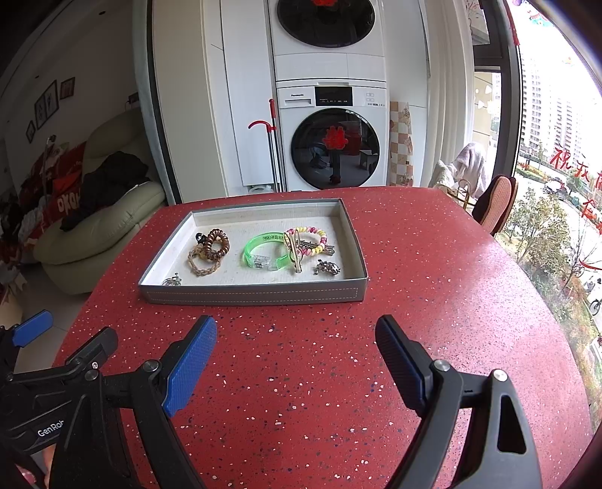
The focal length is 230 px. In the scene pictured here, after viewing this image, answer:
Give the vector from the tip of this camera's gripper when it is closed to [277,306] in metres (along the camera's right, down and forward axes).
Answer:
(-0.021, 0.022, 0.136)

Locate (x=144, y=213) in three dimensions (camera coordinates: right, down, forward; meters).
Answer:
(-0.680, -0.195, 0.875)

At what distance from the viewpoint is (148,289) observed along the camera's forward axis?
0.26m

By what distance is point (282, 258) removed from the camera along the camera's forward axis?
1.009ft

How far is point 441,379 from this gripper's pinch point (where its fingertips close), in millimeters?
86

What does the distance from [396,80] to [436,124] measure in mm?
419

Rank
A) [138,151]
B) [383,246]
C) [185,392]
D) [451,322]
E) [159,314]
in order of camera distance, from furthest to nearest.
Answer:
1. [138,151]
2. [383,246]
3. [159,314]
4. [451,322]
5. [185,392]

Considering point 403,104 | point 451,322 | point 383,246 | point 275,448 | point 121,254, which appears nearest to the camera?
point 275,448

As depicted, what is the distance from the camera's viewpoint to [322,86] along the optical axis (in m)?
0.95

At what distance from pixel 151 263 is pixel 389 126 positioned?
1.35m

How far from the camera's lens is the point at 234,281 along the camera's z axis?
298 mm

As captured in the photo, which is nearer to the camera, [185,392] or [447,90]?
[185,392]

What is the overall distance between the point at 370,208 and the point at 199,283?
34.7 cm

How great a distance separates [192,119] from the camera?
32.49 inches

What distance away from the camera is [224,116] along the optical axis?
99.6cm

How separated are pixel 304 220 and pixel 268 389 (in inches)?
11.79

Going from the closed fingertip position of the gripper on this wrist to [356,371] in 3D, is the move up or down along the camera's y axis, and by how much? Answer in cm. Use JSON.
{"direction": "down", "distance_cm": 7.1}

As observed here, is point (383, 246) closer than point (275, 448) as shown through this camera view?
No

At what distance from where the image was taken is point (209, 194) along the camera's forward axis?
1.06 metres

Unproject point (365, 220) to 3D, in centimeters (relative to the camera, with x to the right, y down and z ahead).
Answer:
(12.9, -6.6, 40.6)

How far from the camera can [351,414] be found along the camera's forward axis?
0.16 meters

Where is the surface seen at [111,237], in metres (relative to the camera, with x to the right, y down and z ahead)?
(-0.798, -0.086, 0.774)

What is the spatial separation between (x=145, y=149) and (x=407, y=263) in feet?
5.07

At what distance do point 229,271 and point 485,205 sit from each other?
84.8 centimetres

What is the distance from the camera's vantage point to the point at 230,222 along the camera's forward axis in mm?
431

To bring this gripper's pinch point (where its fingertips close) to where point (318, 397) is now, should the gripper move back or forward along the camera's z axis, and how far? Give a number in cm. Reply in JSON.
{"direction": "forward", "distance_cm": 4.7}

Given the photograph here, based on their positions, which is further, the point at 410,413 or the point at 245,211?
the point at 245,211
